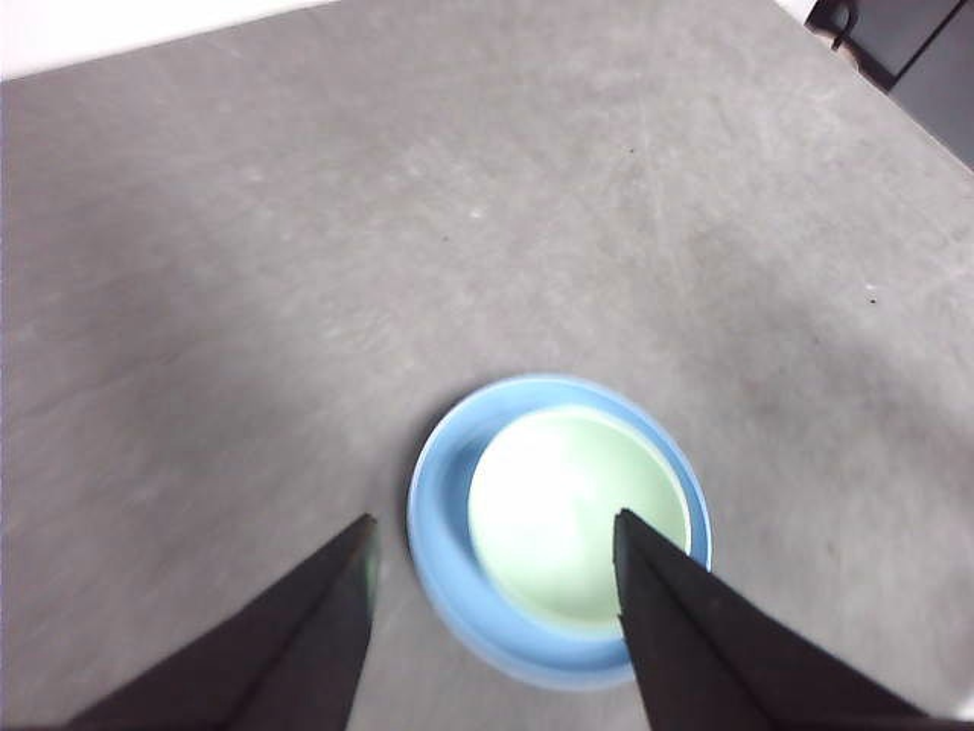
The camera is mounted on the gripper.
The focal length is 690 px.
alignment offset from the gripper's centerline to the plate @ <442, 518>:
left: 4 cm, down: 17 cm
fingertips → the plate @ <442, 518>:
32 cm
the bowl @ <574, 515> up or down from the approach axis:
down
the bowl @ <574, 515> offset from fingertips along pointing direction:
30 cm
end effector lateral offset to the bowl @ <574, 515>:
right: 5 cm
